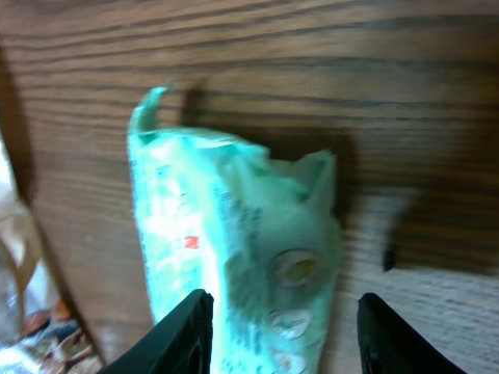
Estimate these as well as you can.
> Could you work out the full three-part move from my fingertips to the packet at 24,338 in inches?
5.9 inches to the left, 3.3 inches down, 2.4 inches forward
